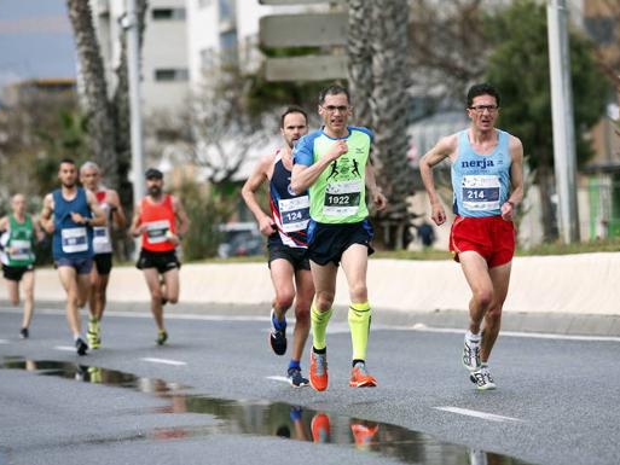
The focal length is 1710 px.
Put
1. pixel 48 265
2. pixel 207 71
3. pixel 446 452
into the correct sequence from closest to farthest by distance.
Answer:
pixel 446 452 → pixel 48 265 → pixel 207 71

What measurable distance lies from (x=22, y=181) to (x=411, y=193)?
149 feet

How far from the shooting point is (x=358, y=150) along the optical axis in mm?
11873

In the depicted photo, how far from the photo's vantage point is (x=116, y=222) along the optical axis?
19481 millimetres

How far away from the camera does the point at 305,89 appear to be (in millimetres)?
61564

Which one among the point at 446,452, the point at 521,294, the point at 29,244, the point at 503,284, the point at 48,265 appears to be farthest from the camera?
the point at 48,265

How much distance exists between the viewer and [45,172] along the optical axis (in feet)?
183

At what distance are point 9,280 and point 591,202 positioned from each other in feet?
87.9

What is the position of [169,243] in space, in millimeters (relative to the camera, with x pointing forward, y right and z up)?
(19196, -1574, -122)

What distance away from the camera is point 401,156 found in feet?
91.2

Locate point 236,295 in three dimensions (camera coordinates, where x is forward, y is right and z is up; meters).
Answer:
(26.80, -1.16, -0.99)

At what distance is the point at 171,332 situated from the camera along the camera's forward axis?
21588 mm

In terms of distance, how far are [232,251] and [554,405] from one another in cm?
4462

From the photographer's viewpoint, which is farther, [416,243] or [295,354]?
[416,243]

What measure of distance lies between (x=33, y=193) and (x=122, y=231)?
26.8 meters

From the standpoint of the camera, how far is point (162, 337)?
62.9ft

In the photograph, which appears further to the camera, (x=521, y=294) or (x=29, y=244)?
(x=29, y=244)

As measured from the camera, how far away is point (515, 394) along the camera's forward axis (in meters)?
11.5

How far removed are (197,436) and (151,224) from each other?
30.6 feet

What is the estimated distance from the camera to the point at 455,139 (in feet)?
39.2

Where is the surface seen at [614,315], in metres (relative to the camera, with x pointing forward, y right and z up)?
(16.89, 3.01, -0.82)

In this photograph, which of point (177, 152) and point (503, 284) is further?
point (177, 152)

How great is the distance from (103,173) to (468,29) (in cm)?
2133
